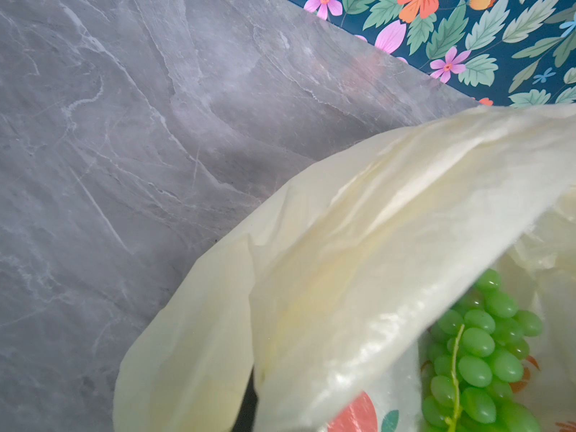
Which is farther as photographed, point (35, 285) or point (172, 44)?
point (172, 44)

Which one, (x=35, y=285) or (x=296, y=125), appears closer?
(x=35, y=285)

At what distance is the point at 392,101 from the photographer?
340 mm

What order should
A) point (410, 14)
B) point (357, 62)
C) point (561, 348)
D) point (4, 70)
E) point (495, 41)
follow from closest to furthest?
point (4, 70) → point (561, 348) → point (357, 62) → point (410, 14) → point (495, 41)

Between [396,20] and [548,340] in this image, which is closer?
[548,340]

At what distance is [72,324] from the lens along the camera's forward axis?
0.419 ft

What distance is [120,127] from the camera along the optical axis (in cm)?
17.6

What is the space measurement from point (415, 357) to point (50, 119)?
32.8cm

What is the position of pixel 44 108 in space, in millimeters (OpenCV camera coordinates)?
(-169, -70, 159)

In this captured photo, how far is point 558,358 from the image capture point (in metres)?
0.19

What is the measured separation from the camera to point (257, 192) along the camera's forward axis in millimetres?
204

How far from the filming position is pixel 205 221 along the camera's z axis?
17.8 cm

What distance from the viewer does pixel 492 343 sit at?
0.589ft

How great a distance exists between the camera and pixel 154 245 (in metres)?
0.16

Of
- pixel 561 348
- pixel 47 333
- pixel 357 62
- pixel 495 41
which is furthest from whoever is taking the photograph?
pixel 495 41

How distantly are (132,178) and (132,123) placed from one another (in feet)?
0.14

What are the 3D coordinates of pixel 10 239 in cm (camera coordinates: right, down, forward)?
(-15.8, 1.2, 12.9)

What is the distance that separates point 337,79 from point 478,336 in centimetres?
28.2

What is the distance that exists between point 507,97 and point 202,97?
1.902ft

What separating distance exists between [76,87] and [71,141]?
4.5 cm

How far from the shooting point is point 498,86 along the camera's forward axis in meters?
0.47

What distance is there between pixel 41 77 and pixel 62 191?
0.09m

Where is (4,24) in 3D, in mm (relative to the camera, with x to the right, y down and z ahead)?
(-209, -132, 167)
